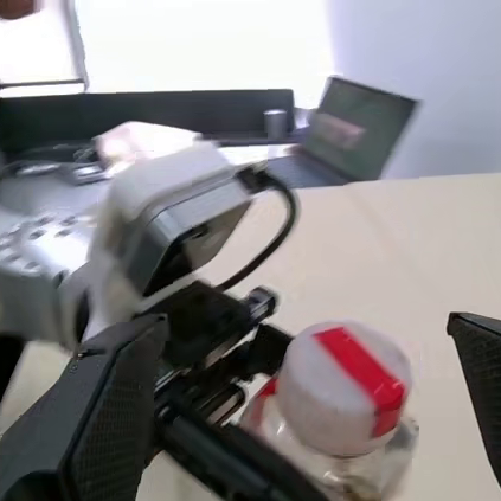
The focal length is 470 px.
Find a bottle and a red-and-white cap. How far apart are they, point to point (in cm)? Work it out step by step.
Bottle: at (329, 411), depth: about 12.4 cm
Red-and-white cap: at (345, 379), depth: about 12.8 cm
Gap across the image: about 0.9 cm
Depth gap = 12.8 - 12.4 = 0.4 cm
Straight-line distance = sqrt(gap across the image^2 + depth gap^2) = sqrt(0.9^2 + 0.4^2) = 1.0 cm
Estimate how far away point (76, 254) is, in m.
0.225
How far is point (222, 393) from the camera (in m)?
0.195
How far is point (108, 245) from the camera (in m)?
0.152
